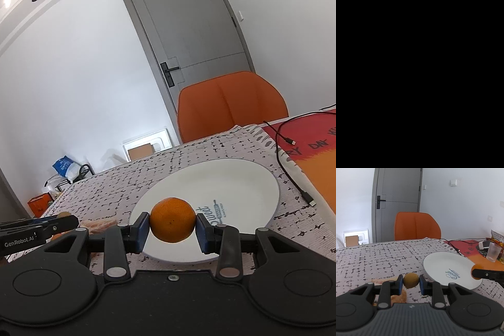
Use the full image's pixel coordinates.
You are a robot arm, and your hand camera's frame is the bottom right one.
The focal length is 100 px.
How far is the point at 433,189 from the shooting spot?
4.193ft

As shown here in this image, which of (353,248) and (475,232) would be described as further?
(475,232)

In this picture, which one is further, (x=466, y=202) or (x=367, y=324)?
(x=466, y=202)

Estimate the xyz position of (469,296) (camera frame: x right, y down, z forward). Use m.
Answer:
(0.041, 0.036, 0.065)

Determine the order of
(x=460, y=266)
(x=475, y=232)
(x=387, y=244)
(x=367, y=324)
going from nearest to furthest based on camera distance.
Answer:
(x=367, y=324) < (x=460, y=266) < (x=387, y=244) < (x=475, y=232)

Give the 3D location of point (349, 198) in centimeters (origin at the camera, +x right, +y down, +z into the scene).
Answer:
(-110.6, -88.8, 103.8)

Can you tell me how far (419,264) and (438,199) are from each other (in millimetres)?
1234

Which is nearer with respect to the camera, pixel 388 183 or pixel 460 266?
pixel 460 266

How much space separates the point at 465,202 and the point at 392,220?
3.964ft

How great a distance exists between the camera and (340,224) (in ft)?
3.737

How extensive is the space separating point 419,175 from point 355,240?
1.675m

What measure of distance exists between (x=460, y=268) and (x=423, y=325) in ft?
1.088

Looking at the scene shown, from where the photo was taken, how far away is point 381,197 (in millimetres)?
1308

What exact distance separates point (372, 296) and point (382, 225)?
5.419 feet

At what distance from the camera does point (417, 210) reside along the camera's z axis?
1.729m

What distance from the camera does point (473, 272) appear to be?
0.179 m

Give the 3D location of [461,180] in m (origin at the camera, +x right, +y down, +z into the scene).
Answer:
(0.498, -0.821, 0.808)

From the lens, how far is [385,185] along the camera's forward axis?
1235mm

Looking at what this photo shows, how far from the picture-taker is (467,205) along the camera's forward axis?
85.3 centimetres

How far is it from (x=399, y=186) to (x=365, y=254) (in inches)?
60.18

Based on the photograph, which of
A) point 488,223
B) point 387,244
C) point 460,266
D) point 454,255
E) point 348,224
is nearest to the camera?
point 460,266

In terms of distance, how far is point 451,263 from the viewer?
35.4cm

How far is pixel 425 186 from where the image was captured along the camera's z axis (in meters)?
1.418
